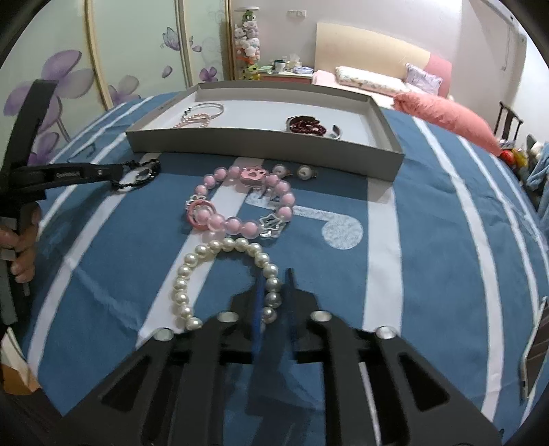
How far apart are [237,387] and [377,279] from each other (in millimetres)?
111

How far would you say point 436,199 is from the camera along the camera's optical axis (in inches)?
7.01

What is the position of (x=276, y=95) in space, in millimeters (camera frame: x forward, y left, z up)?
(323, -4, 223)

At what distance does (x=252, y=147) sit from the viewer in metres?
0.20

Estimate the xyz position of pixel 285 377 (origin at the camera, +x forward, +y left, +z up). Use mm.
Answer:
(92, -6, -84)

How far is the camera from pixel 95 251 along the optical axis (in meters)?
0.14

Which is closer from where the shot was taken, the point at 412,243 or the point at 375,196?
the point at 412,243

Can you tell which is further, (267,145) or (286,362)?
(267,145)

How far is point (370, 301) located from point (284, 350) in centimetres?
6.2

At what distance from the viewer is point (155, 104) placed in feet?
1.24

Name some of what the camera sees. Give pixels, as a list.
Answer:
- clear star [271, 226]
- white pearl bracelet [219, 268]

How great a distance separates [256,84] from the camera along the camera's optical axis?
32.1cm

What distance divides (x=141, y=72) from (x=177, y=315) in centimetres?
136.5

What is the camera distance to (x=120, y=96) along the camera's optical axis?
0.74 m

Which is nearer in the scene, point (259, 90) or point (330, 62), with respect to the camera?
point (259, 90)

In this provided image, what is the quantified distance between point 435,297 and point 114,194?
316mm

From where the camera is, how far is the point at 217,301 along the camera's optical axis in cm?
12.0

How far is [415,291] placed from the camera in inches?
4.70
